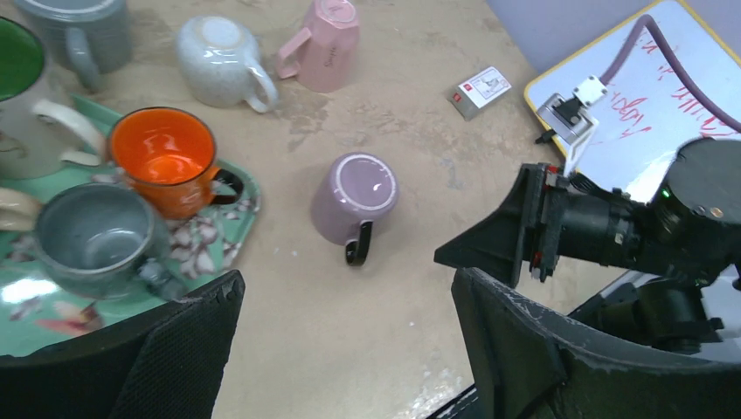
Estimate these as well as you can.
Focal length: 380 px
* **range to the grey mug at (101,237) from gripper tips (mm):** 334
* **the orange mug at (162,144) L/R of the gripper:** left
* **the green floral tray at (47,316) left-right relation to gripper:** left
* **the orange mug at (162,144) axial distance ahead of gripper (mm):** 233
